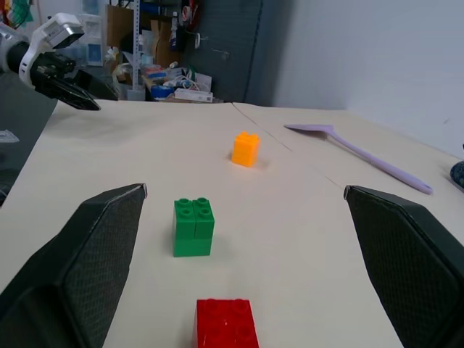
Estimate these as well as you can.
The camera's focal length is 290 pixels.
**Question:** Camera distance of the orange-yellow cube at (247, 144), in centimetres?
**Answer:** 40.6

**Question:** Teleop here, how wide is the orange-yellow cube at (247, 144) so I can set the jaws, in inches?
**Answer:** 1.4

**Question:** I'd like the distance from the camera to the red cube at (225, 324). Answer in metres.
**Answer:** 0.149

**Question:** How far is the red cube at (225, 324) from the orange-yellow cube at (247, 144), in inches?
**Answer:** 11.2

